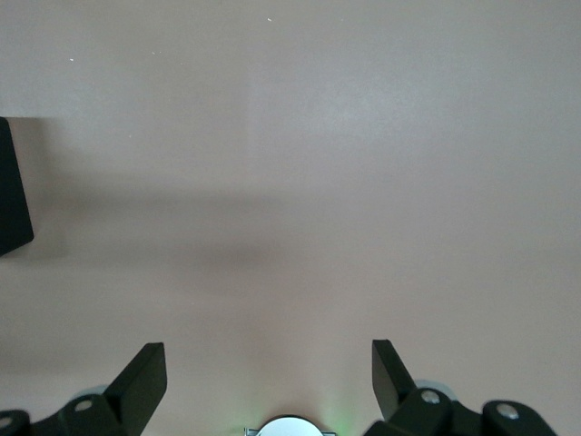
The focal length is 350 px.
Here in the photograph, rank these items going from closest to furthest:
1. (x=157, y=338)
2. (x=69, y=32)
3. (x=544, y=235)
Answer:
(x=69, y=32) → (x=544, y=235) → (x=157, y=338)

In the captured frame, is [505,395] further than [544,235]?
Yes

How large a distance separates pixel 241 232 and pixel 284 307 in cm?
16.4

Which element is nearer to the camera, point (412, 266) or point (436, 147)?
point (436, 147)

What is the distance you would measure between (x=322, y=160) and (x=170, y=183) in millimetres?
272

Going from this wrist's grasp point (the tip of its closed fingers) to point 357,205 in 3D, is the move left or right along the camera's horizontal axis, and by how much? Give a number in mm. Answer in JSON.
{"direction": "right", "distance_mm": 124}

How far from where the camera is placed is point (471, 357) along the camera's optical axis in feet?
2.226

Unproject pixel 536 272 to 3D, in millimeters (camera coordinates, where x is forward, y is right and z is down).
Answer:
(637, 446, 96)

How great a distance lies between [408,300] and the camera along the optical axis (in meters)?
0.656

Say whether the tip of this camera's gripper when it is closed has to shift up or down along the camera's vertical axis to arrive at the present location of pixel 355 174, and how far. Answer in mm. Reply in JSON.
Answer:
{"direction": "up", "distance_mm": 137}

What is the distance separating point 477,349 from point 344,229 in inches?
14.03

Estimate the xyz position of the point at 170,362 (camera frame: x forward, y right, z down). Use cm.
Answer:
(69.9, -24.5, 28.7)

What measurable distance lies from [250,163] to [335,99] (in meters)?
0.180

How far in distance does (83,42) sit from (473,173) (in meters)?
0.690

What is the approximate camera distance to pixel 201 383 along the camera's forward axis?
70.8 centimetres

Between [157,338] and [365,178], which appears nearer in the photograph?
[365,178]

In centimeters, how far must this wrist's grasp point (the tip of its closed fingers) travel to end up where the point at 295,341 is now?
54.7

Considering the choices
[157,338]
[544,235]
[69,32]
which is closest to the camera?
[69,32]

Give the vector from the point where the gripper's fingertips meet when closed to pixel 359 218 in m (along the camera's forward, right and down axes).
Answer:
(0.462, 0.128, -0.061)

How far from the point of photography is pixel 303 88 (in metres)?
0.581

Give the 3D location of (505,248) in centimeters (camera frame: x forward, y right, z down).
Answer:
(63.0, 38.4, 5.2)

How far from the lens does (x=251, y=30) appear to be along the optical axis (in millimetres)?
564

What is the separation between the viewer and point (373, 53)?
56.6 centimetres

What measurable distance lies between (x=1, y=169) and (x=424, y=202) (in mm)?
716

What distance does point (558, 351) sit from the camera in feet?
2.198

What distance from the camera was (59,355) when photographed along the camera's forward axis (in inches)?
27.68

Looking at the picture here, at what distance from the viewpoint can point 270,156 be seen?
606 millimetres
